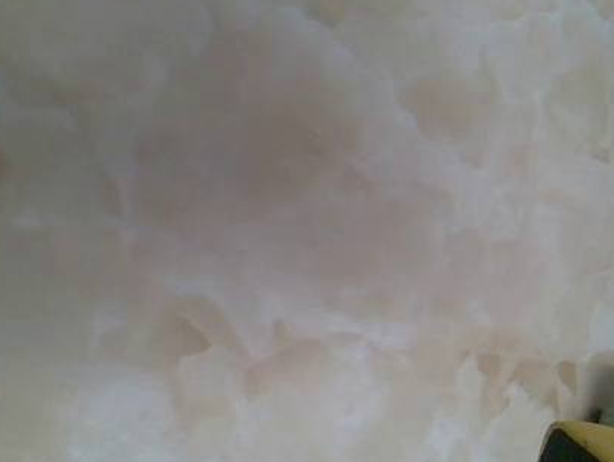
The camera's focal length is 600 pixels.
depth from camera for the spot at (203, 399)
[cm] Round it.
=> The photo places the spot at (203, 399) at a depth of 13 cm.
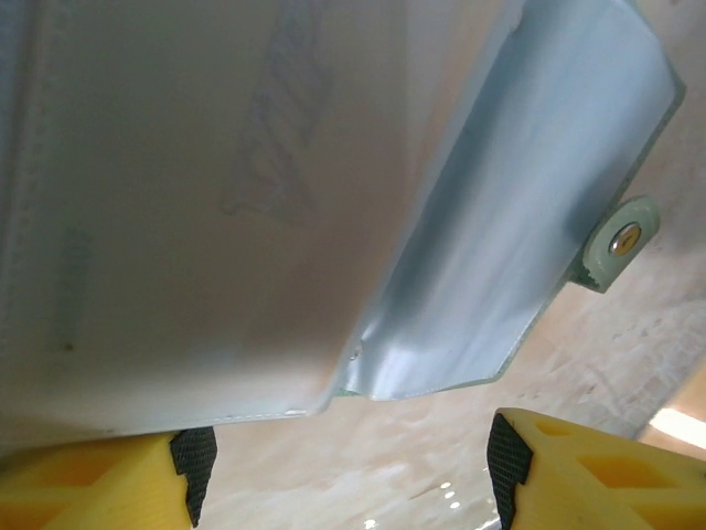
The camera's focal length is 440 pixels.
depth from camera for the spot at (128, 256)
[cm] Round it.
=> The photo places the spot at (128, 256) at a depth of 6 cm.
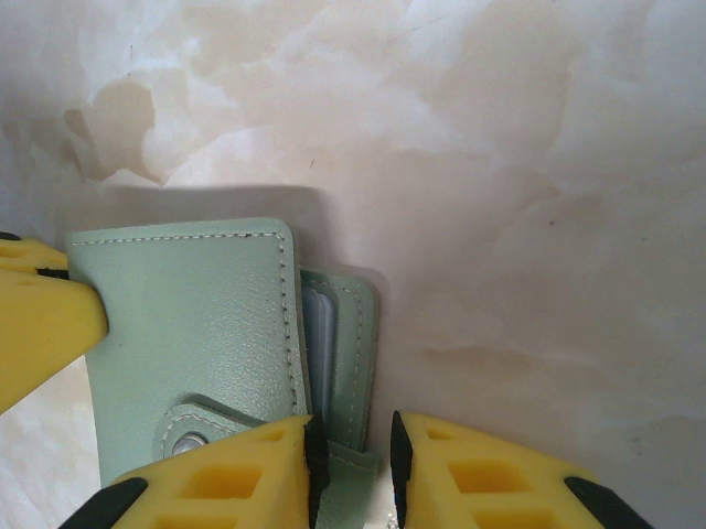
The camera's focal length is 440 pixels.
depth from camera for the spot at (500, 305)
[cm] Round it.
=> The photo places the spot at (500, 305) at a depth of 8 cm.
